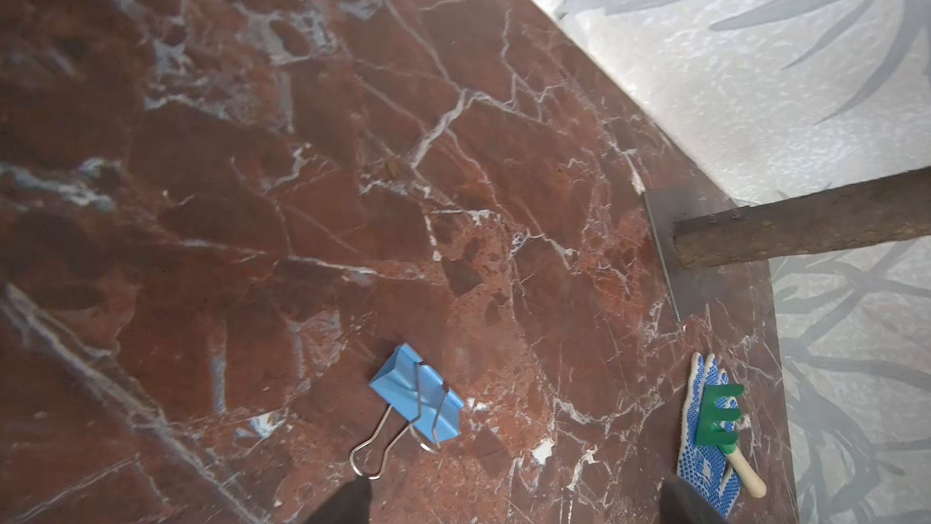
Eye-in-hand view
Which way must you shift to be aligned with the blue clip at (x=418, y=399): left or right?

Left.

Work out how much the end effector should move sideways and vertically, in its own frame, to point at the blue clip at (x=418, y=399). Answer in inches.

1.9 in left and 1.6 in down.

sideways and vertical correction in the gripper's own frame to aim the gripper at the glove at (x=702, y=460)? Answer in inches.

8.1 in right and 9.5 in down.

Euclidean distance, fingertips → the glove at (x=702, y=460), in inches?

Roughly 15.0 in.

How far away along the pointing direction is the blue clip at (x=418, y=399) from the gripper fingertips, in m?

Roughly 0.080 m.

